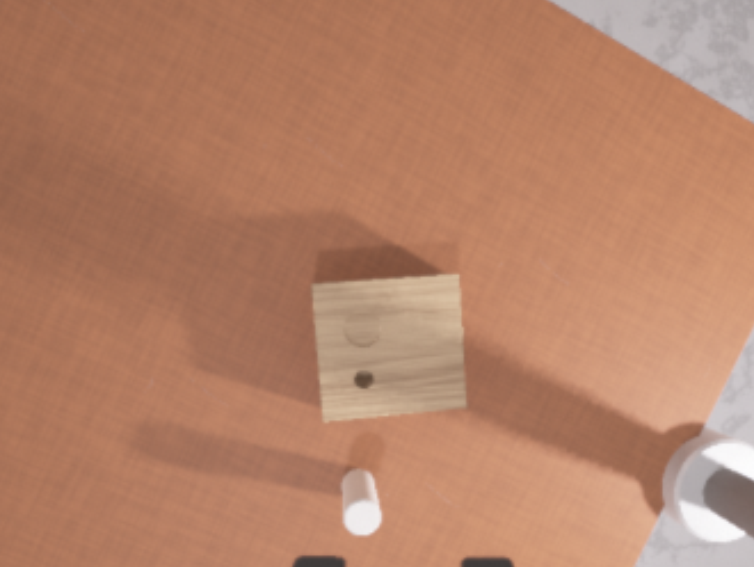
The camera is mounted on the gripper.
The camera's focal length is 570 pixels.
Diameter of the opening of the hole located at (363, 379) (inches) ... 0.6
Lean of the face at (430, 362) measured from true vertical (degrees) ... 90
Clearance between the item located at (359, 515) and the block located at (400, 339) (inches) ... 2.0
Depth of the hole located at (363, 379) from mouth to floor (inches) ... 0.6
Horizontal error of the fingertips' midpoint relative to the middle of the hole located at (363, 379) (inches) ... 0.7
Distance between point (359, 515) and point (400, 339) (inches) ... 5.0
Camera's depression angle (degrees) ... 85
